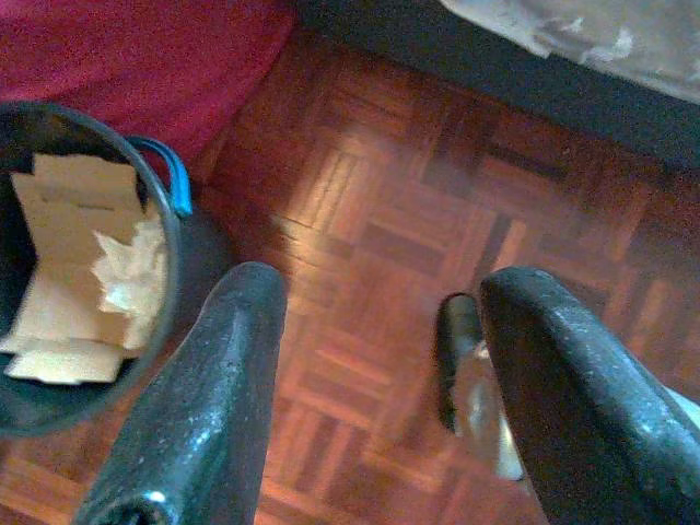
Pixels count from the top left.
Q1. How far is the point at (x=483, y=35) from where the picture was taken, in mm? Use a full sentence.
A1. The photo places the point at (x=483, y=35) at a depth of 518 mm.

Q2. How far is the point at (x=324, y=116) from where the picture was taken, in mm? Use a full sentence.
A2. The photo places the point at (x=324, y=116) at a depth of 674 mm.

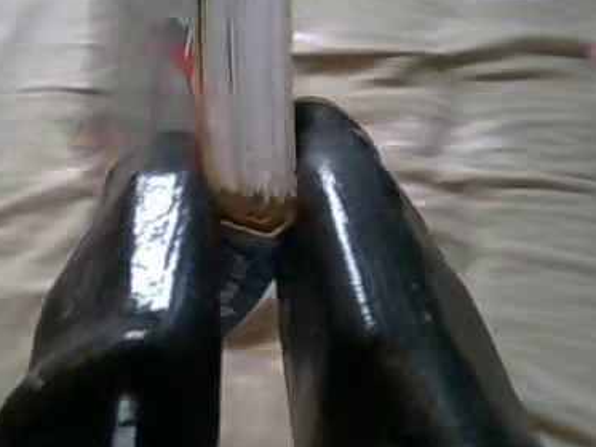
Q3. How far is the point at (x=534, y=358) from where the picture was taken, in mm? Use a full sentence.
A3. The photo places the point at (x=534, y=358) at a depth of 452 mm.

Q4. How far is the point at (x=429, y=96) from where the picture was taken, in mm? Use a full sentence.
A4. The photo places the point at (x=429, y=96) at a depth of 616 mm.

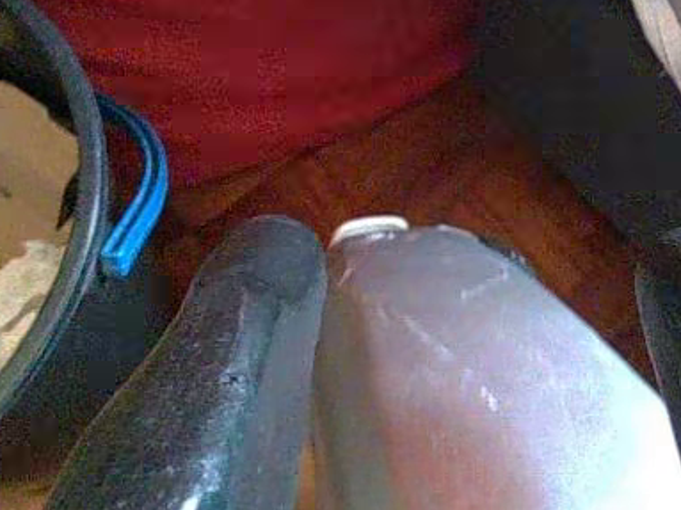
Q5. How far is the point at (x=424, y=194) from where the picture was taken, in mm? Use a full sentence.
A5. The photo places the point at (x=424, y=194) at a depth of 624 mm.

Q6. How far is the point at (x=628, y=482) from where the picture was taken, in mm? Use a full sentence.
A6. The photo places the point at (x=628, y=482) at a depth of 105 mm.

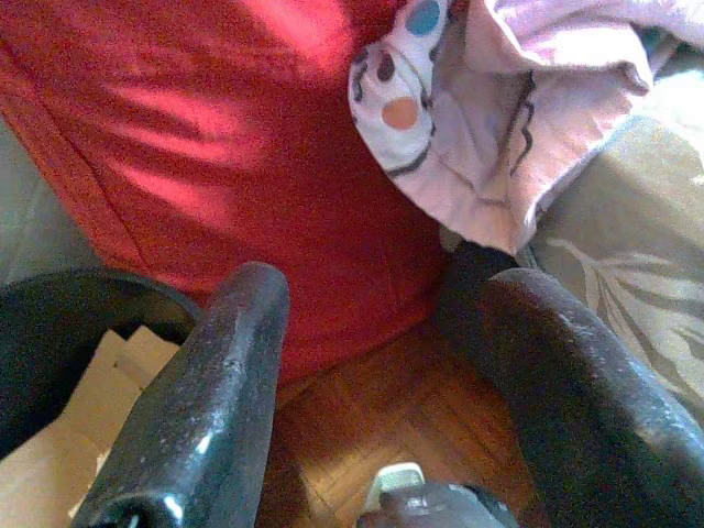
Q7. How far is the point at (x=252, y=107) from where the picture was taken, in mm? Use a full sentence.
A7. The photo places the point at (x=252, y=107) at a depth of 319 mm.

Q8. How far is the point at (x=151, y=245) from where the picture was taken, in mm? Use a full sentence.
A8. The photo places the point at (x=151, y=245) at a depth of 379 mm.

